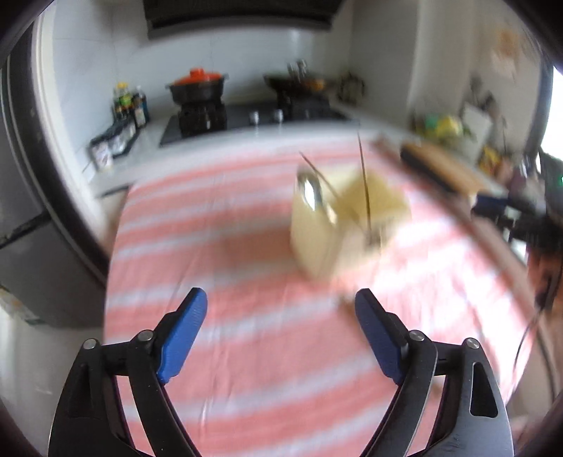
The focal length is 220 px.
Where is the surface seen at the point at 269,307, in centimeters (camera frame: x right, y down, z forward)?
(-1.5, 10.9, 30.8)

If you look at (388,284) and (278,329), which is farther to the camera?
(388,284)

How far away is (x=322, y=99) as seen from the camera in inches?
30.74

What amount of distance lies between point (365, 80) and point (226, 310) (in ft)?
4.067

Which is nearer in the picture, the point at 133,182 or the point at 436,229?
the point at 436,229

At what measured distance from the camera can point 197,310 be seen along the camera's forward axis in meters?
0.100

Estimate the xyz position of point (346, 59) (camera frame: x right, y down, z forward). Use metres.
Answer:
(0.389, -1.013, 0.930)

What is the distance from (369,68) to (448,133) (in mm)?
545

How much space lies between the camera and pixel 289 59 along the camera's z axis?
875mm

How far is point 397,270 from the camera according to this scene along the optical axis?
0.353 metres

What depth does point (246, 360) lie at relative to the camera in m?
0.252

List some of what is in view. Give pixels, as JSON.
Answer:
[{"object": "window", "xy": [552, 105]}]

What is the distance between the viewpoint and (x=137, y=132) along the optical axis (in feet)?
2.313

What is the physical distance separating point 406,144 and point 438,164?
14.4 centimetres

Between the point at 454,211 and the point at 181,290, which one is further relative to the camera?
the point at 454,211

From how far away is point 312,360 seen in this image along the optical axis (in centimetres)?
25.4

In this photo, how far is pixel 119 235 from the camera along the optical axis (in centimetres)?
39.2

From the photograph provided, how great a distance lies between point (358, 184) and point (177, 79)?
99.2 cm
